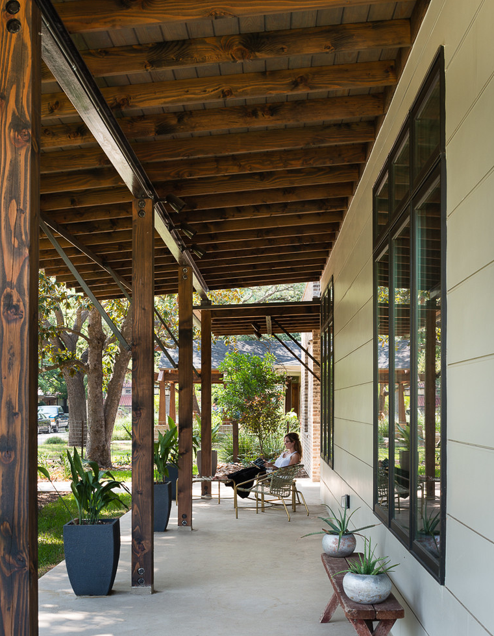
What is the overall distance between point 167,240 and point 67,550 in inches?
110

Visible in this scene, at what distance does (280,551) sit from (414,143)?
4139mm

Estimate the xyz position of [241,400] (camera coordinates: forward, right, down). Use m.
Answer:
(14.03, -0.13, 1.81)

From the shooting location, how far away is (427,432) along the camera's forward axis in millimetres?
2756

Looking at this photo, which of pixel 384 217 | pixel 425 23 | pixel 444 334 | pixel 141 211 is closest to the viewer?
pixel 444 334

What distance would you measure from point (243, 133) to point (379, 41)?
146 cm

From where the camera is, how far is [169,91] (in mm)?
3643

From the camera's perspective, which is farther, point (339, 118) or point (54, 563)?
point (54, 563)

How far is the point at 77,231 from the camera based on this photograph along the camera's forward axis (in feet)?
19.8

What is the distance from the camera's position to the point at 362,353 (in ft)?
15.4

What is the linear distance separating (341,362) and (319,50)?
11.7 feet

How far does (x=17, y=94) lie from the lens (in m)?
2.15

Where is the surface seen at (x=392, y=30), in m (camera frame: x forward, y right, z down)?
(3.21, 0.73, -1.45)

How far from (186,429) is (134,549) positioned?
2.56 metres

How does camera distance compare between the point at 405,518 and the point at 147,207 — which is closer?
the point at 405,518

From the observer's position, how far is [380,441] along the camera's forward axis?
12.7 ft

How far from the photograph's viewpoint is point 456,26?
240 centimetres

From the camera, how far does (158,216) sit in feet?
17.0

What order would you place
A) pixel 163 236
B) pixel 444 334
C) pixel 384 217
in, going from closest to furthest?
pixel 444 334
pixel 384 217
pixel 163 236

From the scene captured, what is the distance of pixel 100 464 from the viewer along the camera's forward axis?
43.1ft

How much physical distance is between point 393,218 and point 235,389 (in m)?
10.8

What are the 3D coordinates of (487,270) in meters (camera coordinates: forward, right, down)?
(1.98, 0.74, -0.15)

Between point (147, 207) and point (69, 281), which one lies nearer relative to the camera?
point (147, 207)
